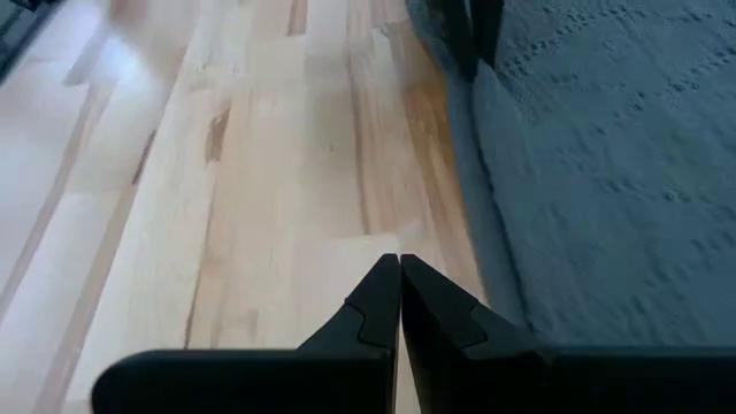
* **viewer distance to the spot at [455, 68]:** 21.2 cm
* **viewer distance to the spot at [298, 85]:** 22.3 cm
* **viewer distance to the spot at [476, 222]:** 15.7 cm
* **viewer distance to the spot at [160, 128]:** 21.7 cm
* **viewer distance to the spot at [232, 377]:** 3.5 cm
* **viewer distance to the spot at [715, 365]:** 3.5 cm
